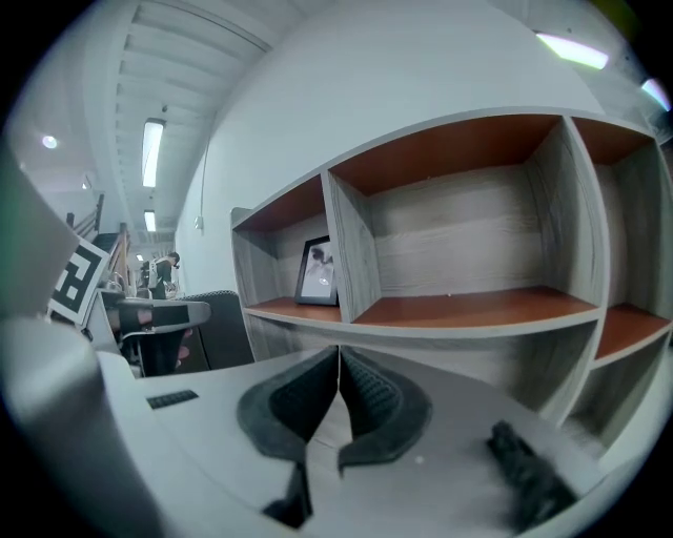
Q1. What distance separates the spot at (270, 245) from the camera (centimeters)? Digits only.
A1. 45.2

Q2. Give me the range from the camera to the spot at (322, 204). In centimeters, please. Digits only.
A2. 30.7

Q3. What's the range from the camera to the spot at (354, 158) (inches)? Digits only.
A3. 6.6

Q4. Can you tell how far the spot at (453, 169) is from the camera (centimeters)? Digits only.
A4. 19.5

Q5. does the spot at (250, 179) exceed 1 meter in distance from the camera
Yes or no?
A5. no

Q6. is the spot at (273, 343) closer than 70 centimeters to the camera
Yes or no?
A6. yes

